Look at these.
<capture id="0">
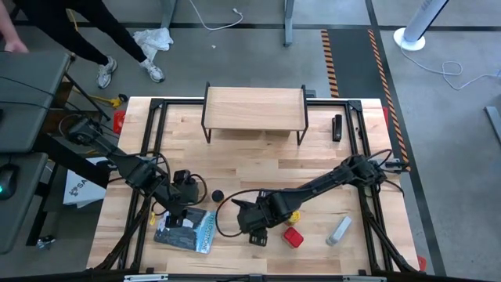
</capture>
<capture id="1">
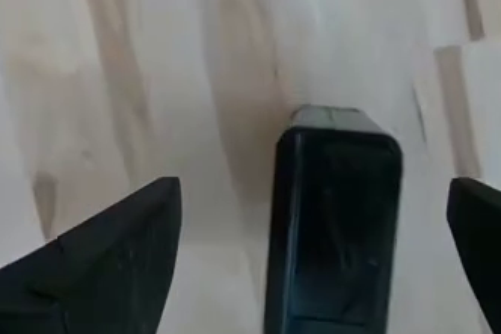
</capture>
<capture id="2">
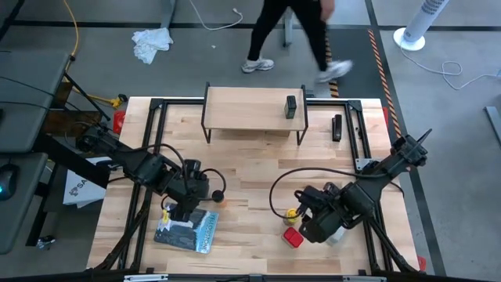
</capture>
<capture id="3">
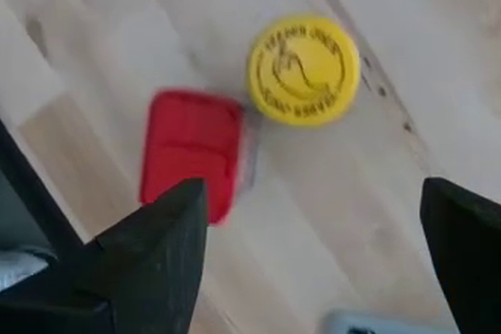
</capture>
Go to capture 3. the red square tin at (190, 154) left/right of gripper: left
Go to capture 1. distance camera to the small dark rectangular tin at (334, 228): 11.9 centimetres
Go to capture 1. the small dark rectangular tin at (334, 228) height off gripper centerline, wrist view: down by 1.2 centimetres
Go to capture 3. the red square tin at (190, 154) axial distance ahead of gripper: 12.4 centimetres
